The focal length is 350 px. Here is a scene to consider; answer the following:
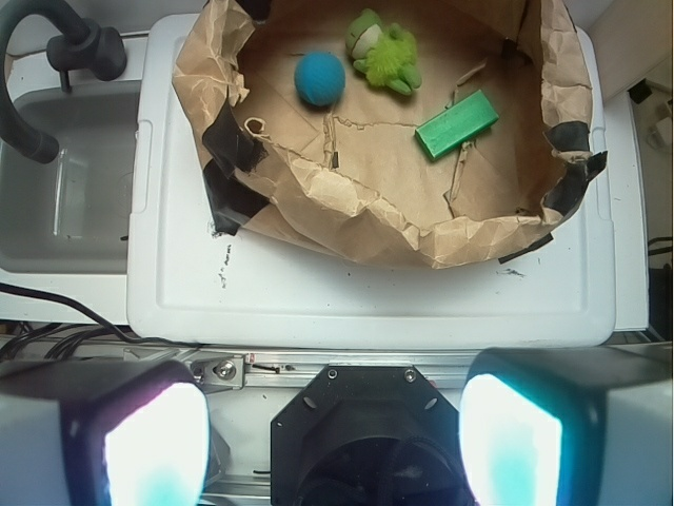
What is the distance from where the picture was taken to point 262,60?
292 millimetres

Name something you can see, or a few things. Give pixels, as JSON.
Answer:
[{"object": "blue ball", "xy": [318, 79]}, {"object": "black base plate", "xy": [369, 423]}]

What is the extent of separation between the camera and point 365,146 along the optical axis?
0.285 m

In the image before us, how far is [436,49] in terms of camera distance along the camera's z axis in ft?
0.949

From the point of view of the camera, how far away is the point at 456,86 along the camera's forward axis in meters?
0.287

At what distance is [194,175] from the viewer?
0.287 m

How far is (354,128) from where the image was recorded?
286 millimetres

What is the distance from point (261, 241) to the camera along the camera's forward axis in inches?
11.11

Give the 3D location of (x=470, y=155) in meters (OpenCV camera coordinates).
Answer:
(0.124, -0.085, 0.283)

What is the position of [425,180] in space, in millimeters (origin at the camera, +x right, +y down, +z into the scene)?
(86, -63, 282)

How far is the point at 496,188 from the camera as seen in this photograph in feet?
0.917
